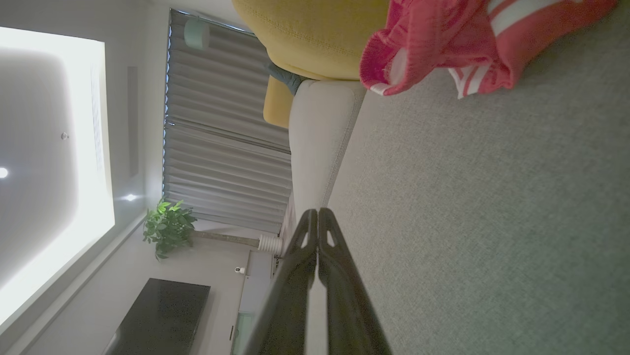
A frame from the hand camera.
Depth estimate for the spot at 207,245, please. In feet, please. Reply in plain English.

The camera sees the spot at 207,245 at a depth of 12.2 feet.

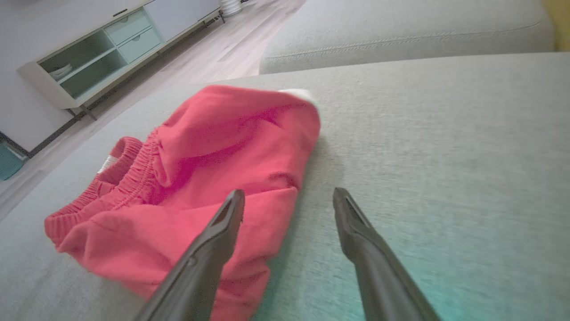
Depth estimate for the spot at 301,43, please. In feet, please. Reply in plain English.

The camera sees the spot at 301,43 at a depth of 1.5 feet.

